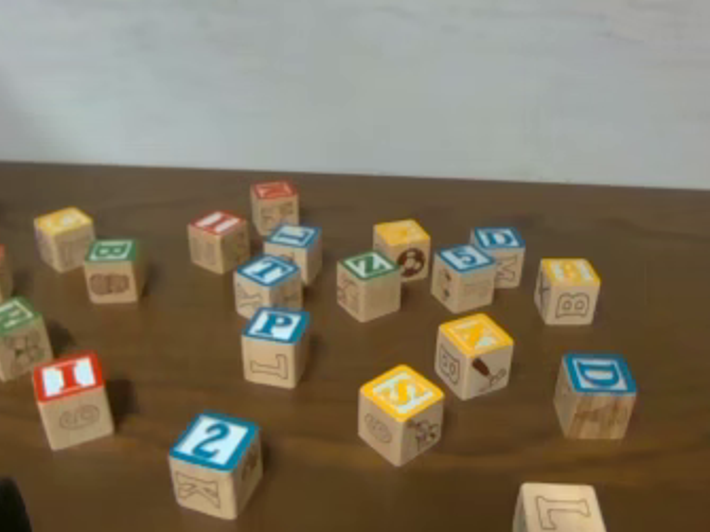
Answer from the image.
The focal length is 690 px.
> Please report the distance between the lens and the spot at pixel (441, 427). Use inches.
~13.3 in
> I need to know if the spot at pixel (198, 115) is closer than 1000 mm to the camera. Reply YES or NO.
YES
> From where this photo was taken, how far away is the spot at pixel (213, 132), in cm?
~60.6 cm
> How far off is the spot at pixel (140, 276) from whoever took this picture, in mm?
~439 mm
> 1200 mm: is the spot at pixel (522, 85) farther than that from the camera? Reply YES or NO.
NO
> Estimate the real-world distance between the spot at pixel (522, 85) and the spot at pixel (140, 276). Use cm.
~33.8 cm
